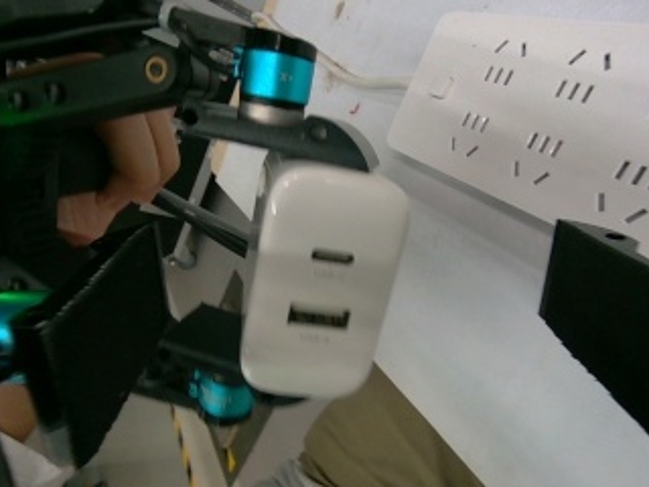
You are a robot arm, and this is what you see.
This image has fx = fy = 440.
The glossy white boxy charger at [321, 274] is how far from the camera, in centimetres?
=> Looks like 9 cm.
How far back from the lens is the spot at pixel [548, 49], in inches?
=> About 8 in.
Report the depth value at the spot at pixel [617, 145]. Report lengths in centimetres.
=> Somewhere near 18 cm.
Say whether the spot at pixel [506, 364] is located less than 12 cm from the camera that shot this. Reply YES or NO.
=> NO
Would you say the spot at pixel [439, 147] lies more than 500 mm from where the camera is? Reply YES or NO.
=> NO
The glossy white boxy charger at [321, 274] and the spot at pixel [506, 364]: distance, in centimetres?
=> Roughly 18 cm.
